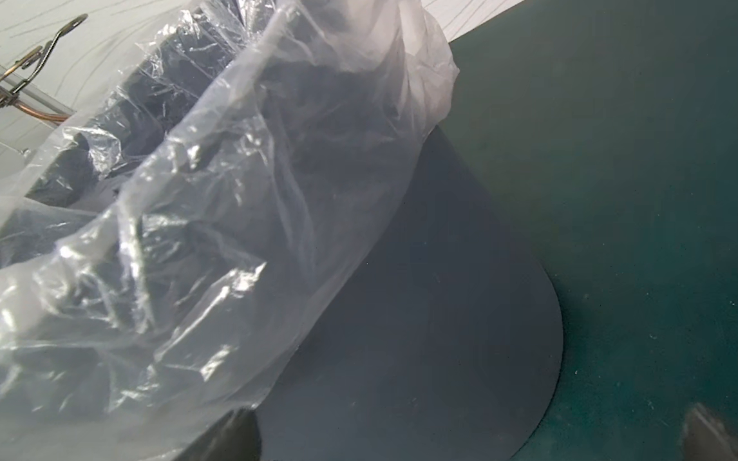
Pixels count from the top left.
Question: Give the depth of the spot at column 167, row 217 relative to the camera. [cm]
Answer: 13.2 centimetres

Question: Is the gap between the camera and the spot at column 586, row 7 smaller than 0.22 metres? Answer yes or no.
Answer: No

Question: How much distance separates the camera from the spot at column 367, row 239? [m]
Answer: 0.180 metres

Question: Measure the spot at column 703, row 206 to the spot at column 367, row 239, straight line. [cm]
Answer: 27.3 centimetres

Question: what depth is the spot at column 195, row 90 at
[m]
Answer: 0.331 metres

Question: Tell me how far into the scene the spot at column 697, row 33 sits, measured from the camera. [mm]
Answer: 352 millimetres

